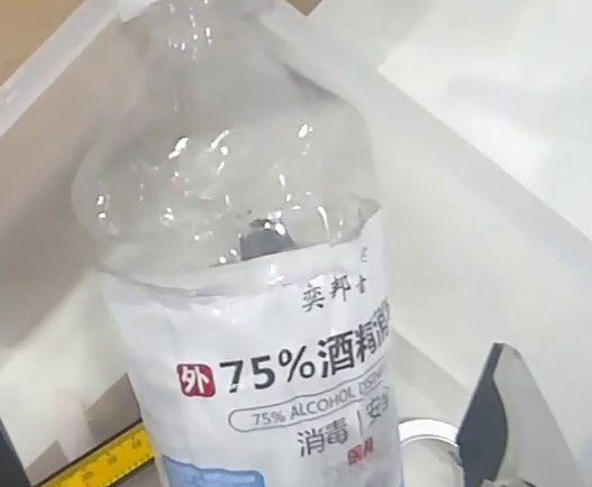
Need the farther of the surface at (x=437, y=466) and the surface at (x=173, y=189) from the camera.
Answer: surface at (x=437, y=466)
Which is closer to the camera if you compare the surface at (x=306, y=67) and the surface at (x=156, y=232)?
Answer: surface at (x=156, y=232)
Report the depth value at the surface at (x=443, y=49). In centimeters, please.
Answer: 25.6
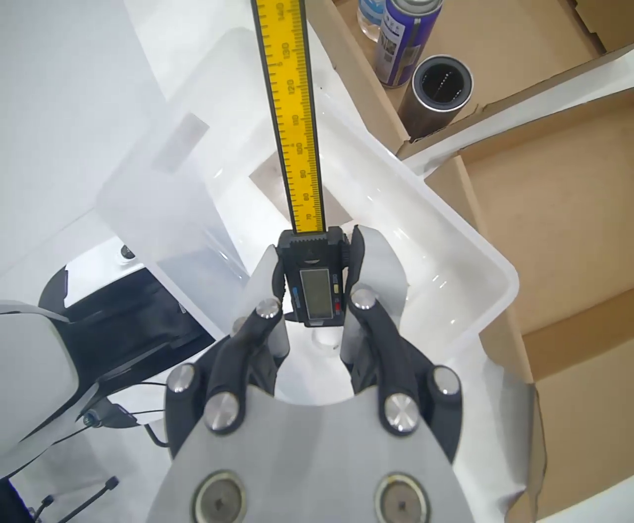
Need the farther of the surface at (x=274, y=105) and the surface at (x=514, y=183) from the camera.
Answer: surface at (x=514, y=183)
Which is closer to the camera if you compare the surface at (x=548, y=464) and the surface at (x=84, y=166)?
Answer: surface at (x=548, y=464)
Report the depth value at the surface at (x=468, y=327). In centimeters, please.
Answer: 17.3
